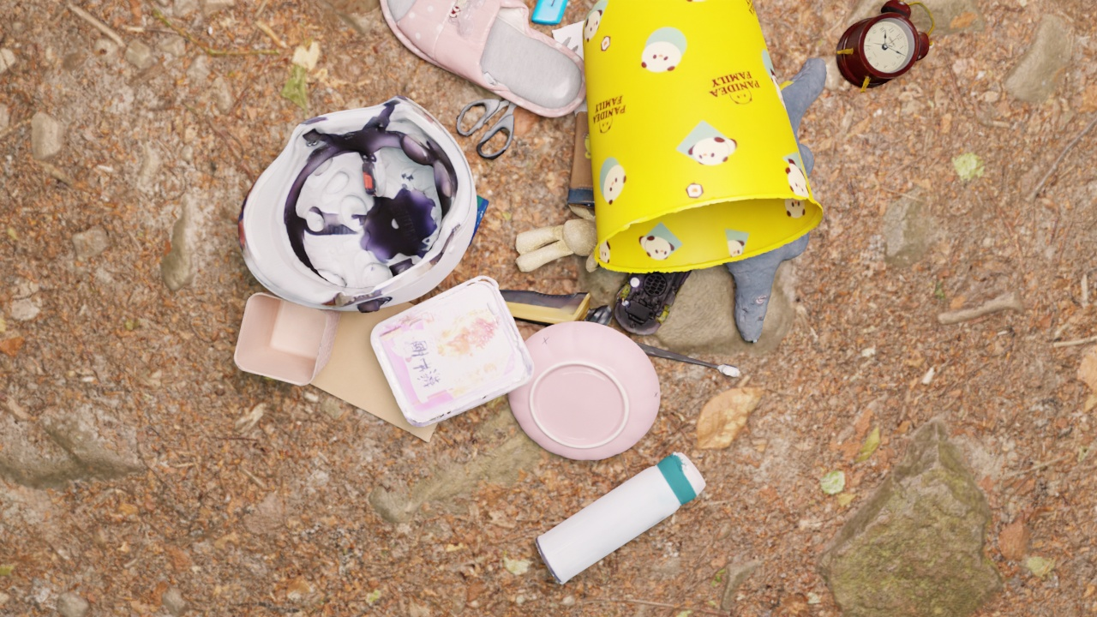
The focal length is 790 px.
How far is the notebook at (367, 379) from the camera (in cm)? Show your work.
Edges: (411, 304), (411, 434)
Real size ≈ 16.3 cm
Size in the image = 434 − 304 = 130 px
Distance from the camera = focal length × real size ÷ size in the image = 790 × 16.3 ÷ 130 = 99.1 cm
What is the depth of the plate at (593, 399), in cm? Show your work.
Edges: (508, 394), (660, 394)
Real size ≈ 18.7 cm
Size in the image = 660 − 508 = 152 px
Distance from the camera = focal length × real size ÷ size in the image = 790 × 18.7 ÷ 152 = 97.2 cm
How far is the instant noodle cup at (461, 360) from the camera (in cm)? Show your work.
Edges: (386, 379), (515, 322)
Real size ≈ 16.9 cm
Size in the image = √((515 − 386)² + (379 − 322)²) = 141 px
Distance from the camera = focal length × real size ÷ size in the image = 790 × 16.9 ÷ 141 = 94.7 cm
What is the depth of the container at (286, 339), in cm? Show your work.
Edges: (240, 328), (330, 353)
Real size ≈ 10.9 cm
Size in the image = √((330 − 240)² + (353 − 328)²) = 93 px
Distance from the camera = focal length × real size ÷ size in the image = 790 × 10.9 ÷ 93 = 92.6 cm
